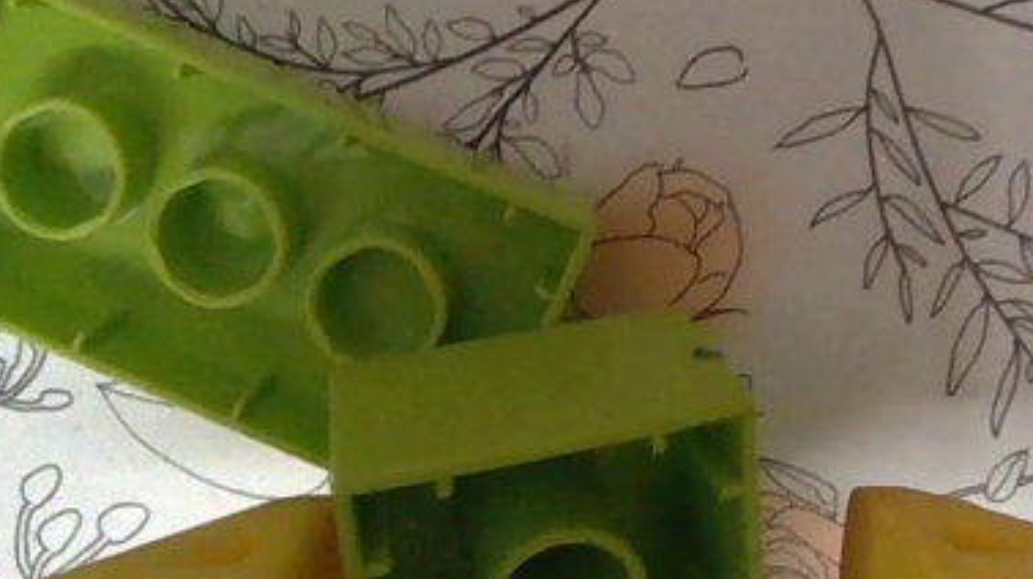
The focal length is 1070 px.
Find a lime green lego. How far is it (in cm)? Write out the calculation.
Position in the image: (550, 501)
Endpoints: (347, 572), (759, 552)
Size in the image = sqrt((759 - 347)**2 + (572 - 552)**2) = 412 px
Physical size ~ 3.1 cm
Depth = focal length * physical size / size in the image = 1070 * 3.1 / 412 = 8.1 cm
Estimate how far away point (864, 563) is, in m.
0.09
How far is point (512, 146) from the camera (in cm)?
10.8
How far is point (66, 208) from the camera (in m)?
0.10
